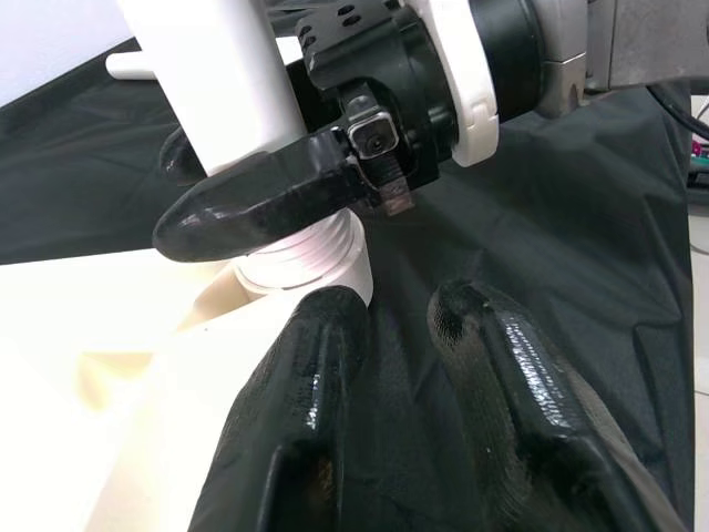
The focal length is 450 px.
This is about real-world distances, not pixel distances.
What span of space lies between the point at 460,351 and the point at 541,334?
1.6cm

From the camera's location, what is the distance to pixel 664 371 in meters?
0.189

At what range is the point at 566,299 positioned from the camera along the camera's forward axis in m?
0.220

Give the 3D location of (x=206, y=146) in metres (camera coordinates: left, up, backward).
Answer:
(0.046, 0.036, -0.139)

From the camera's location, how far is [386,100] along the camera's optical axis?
0.124 m

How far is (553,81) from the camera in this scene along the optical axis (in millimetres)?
125

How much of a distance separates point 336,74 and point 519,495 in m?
0.109

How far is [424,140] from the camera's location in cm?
12.9

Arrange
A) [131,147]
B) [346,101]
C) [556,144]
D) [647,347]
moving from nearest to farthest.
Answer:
1. [346,101]
2. [647,347]
3. [556,144]
4. [131,147]

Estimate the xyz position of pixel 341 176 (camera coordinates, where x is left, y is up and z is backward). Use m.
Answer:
(0.004, 0.023, -0.123)

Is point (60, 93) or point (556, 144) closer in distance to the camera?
point (556, 144)

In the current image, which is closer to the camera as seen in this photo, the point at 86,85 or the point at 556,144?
the point at 556,144

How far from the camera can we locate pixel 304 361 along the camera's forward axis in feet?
0.223

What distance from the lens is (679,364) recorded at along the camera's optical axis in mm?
191

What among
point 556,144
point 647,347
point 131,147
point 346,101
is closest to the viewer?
point 346,101

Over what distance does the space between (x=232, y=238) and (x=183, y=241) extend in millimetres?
15

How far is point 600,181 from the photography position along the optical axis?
0.277m

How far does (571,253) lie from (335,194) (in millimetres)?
166

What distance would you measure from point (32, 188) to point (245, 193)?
0.378 m

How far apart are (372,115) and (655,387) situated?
163 mm

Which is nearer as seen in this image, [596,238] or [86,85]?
[596,238]

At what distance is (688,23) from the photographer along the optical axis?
0.112 meters

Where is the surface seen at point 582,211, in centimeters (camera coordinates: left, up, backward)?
(-13.1, 3.0, -26.2)
